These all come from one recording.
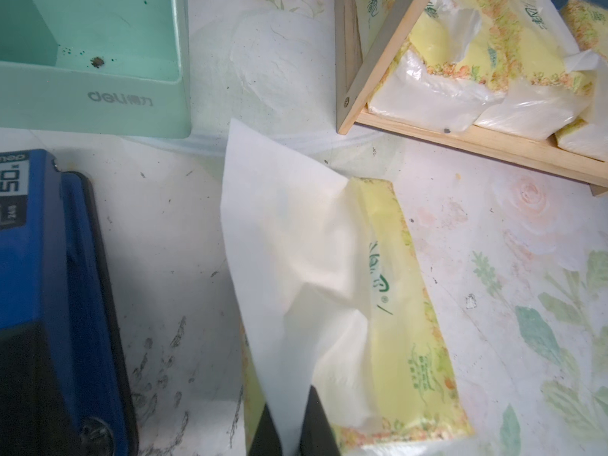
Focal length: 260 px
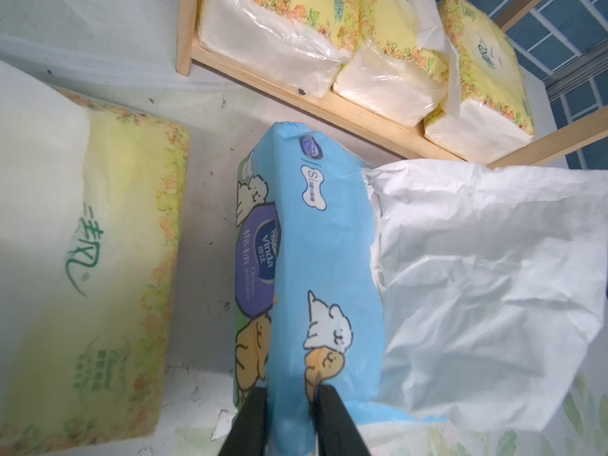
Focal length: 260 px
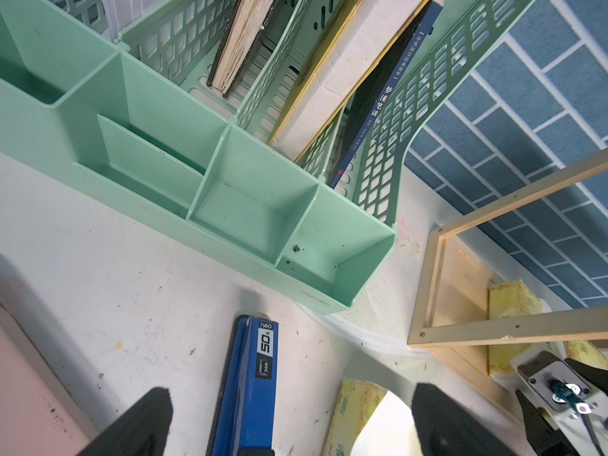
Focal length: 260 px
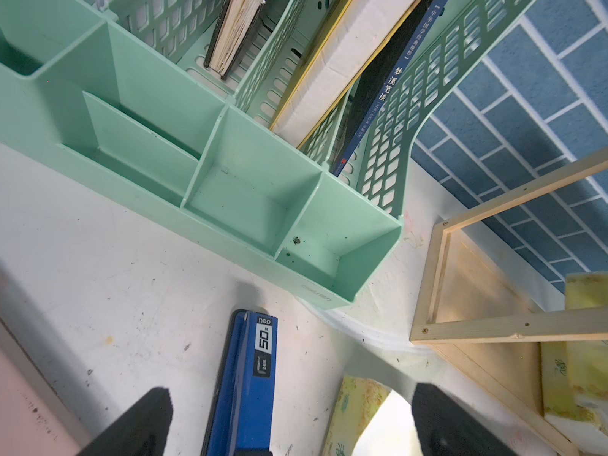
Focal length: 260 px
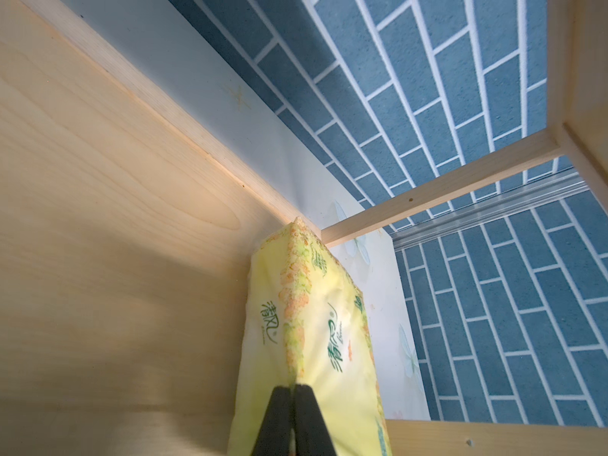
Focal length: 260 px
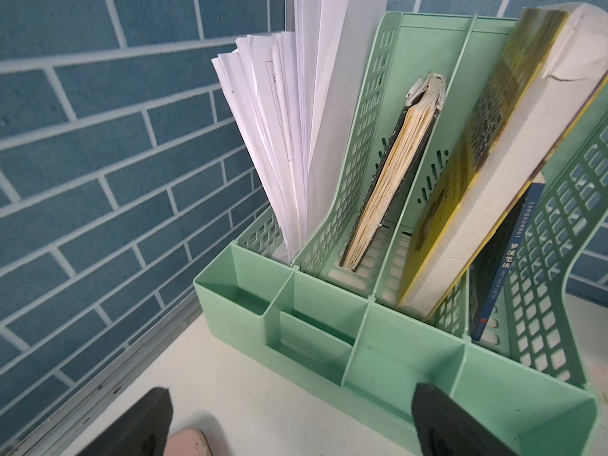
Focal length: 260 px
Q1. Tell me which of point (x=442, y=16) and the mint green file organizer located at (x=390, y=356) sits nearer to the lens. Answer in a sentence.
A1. In the comparison between point (x=442, y=16) and the mint green file organizer located at (x=390, y=356), the closer to the camera is the mint green file organizer located at (x=390, y=356).

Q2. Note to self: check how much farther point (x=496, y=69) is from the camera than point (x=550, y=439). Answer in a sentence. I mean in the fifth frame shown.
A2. The range offset of point (x=496, y=69) beyond point (x=550, y=439) is 208 mm.

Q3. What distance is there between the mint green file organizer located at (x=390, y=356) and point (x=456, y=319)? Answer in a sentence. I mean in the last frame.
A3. The straight-line distance between the mint green file organizer located at (x=390, y=356) and point (x=456, y=319) is 71 mm.

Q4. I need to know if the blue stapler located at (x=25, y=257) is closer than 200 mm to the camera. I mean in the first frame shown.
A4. yes

